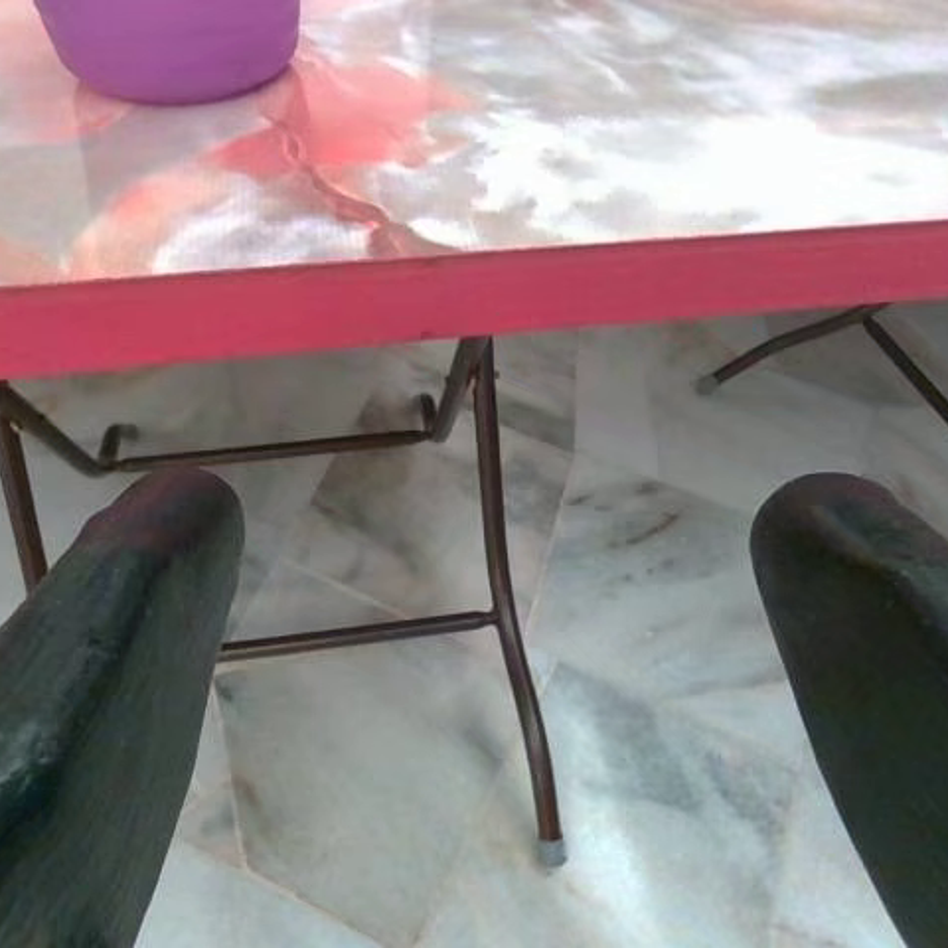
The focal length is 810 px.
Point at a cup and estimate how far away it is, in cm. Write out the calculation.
Location: (170, 46)
Endpoints: (56, 53), (293, 53)
Size in the image = 293 − 56 = 237 px
Physical size ≈ 5.4 cm
Depth = focal length × physical size ÷ size in the image = 810 × 5.4 ÷ 237 = 18.5 cm
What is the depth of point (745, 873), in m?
0.725
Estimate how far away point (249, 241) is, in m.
0.153
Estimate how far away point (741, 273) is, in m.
0.169
